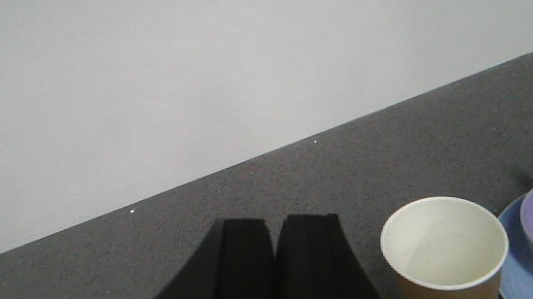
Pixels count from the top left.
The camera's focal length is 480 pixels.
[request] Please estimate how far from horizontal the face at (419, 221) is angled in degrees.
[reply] 79°
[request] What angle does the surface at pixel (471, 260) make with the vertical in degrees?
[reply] 28°
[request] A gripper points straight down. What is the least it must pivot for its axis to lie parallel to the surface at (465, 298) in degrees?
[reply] 8°
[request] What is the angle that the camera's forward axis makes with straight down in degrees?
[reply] 56°
